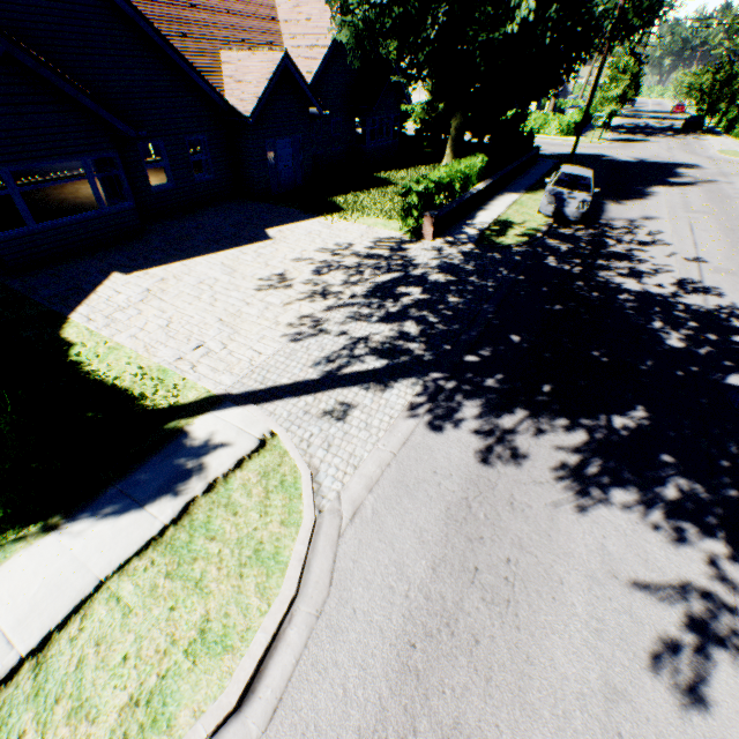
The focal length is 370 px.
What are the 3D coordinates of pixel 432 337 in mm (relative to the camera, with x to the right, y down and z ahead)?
(1461, -737, 8578)

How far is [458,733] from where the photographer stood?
349 cm

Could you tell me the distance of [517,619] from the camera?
166 inches

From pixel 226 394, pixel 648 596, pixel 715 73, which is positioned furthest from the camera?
pixel 715 73

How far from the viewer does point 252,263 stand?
38.1 feet

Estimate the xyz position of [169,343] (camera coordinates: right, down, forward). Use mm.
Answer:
(-4443, -576, 8195)

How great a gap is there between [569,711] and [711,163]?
130 feet

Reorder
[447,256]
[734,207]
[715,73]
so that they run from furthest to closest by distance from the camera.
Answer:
1. [715,73]
2. [734,207]
3. [447,256]

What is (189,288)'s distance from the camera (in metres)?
10.2

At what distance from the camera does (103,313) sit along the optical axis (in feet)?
29.8

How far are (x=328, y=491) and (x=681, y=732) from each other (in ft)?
14.4

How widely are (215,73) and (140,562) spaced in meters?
19.2

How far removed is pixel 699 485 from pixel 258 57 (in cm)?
2047

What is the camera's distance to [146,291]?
10.0 metres

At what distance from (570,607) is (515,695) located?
1.19 metres

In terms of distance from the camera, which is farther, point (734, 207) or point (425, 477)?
point (734, 207)

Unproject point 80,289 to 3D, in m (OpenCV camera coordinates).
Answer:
(-7.83, -2.17, 10.01)

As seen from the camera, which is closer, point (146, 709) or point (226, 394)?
point (146, 709)

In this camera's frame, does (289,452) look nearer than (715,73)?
Yes

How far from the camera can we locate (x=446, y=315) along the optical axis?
9344 millimetres

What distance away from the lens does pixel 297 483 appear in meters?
5.42

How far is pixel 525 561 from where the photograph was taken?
472 centimetres

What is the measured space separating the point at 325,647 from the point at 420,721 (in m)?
1.13
